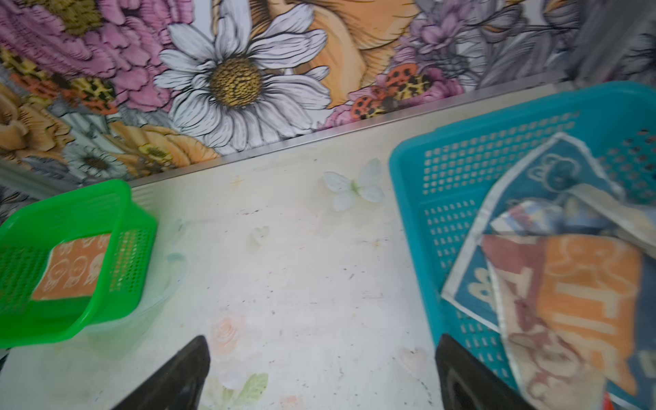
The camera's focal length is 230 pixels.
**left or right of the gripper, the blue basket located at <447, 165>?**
right

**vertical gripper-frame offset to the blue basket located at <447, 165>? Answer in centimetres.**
up: 0.6

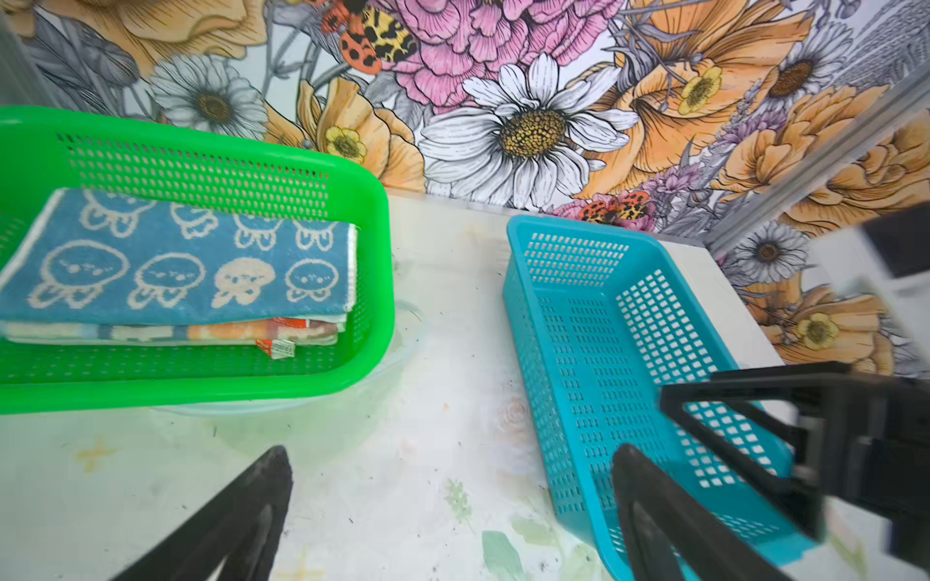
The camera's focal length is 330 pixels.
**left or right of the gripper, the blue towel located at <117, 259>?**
left

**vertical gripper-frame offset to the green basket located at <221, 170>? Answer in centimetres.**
up: 2.6

